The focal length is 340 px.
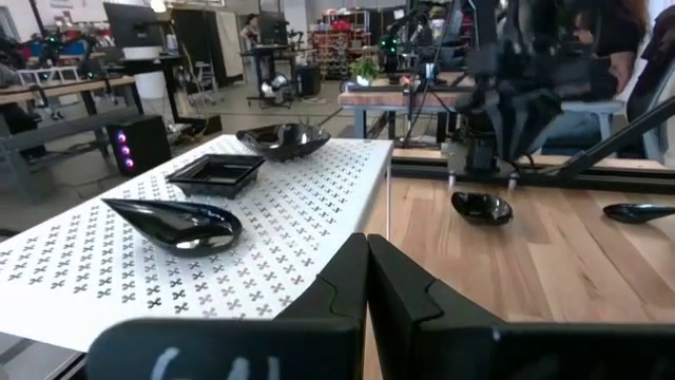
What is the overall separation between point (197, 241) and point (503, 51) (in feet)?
1.241

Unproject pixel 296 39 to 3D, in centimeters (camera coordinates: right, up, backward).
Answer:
(-58.5, 208.7, -462.0)

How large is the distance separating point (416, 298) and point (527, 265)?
44.0 cm

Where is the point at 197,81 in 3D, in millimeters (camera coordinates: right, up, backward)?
(-1805, 1416, -4314)

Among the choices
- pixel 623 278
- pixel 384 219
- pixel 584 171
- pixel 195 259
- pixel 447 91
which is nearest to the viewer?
pixel 195 259

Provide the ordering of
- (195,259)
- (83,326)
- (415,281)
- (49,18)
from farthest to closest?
(49,18) > (195,259) > (83,326) > (415,281)

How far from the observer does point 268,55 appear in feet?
15.473

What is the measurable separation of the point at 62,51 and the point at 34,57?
22.4 centimetres

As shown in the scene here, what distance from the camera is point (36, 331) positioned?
16.9 cm

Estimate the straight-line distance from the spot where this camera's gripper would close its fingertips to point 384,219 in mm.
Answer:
457

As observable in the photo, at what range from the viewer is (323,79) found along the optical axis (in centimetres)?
484.3

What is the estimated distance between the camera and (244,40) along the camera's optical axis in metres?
4.623

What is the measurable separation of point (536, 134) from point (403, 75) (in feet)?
5.117

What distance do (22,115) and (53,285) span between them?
3.791 metres

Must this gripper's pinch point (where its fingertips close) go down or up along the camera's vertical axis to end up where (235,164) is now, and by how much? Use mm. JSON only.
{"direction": "up", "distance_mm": 46}

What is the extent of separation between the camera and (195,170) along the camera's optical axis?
0.296 meters

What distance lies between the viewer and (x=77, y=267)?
0.203 m

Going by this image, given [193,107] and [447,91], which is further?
[193,107]

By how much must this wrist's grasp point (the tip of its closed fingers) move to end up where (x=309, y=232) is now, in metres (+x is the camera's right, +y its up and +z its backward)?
(-0.031, -0.007, -0.121)

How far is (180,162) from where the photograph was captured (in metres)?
0.367

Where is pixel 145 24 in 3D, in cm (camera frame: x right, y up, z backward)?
(-205.4, 177.6, -356.3)

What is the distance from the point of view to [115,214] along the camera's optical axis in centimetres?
26.3

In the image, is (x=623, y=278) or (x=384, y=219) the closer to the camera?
(x=623, y=278)

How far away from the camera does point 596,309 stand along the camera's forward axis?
0.361 metres

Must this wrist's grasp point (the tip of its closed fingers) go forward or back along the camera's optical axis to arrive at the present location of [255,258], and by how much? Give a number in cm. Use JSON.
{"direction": "forward", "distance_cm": 9.6}

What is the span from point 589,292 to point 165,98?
433.4 centimetres

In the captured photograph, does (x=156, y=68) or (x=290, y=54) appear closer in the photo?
(x=156, y=68)
